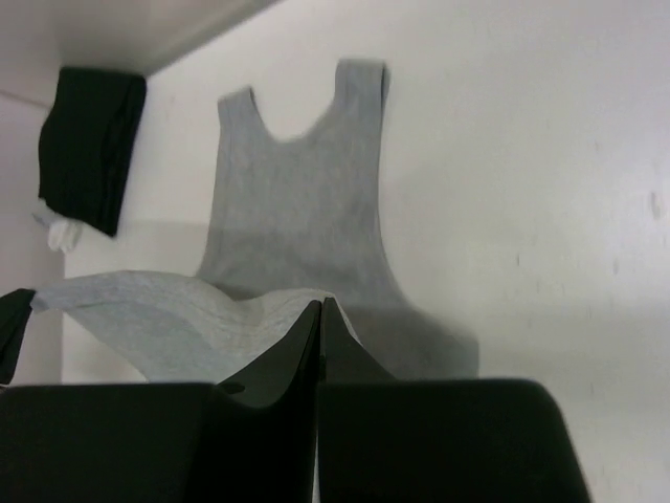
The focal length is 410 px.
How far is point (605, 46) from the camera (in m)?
0.241
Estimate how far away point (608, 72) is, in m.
0.239
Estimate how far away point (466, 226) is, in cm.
28.4
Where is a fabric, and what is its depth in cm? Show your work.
Location: (87, 138)
Endpoints: (71, 217), (102, 70)
Apparent span = √((102 − 71)² + (217 − 70)²) = 150 px
Physical span ≈ 20.7 cm
Depth = focal length × physical span / apparent span = 410 × 20.7 / 150 = 56.6 cm
